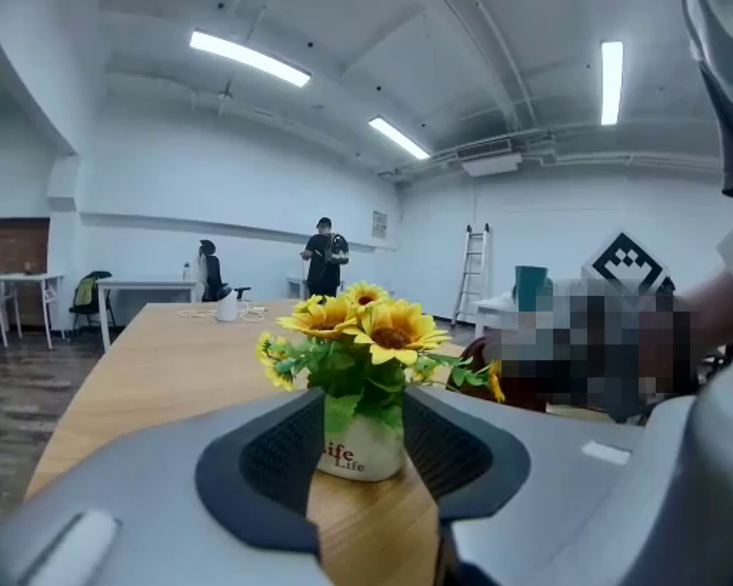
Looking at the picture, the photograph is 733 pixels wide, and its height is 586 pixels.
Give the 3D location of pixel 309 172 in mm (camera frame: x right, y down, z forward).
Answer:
(-964, -2038, 3267)

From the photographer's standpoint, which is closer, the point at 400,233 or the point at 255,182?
the point at 255,182

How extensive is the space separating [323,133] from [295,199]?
1179 millimetres

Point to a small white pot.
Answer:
[362,445]

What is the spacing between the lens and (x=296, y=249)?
3455 mm

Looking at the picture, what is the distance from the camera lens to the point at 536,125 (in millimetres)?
2272

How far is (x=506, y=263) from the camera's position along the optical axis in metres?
3.379

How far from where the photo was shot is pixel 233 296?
68.6 centimetres

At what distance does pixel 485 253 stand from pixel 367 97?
3.116 m

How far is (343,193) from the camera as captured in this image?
3812 mm

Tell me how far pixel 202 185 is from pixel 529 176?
5.142m

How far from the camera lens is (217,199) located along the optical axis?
2445mm

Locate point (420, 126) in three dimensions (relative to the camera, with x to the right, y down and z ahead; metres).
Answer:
(0.923, -2.788, 3.000)

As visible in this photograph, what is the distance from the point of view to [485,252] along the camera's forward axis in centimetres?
352.5

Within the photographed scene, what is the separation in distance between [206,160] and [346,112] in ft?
6.987

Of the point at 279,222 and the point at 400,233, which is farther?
the point at 400,233

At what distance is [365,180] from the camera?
4093 millimetres
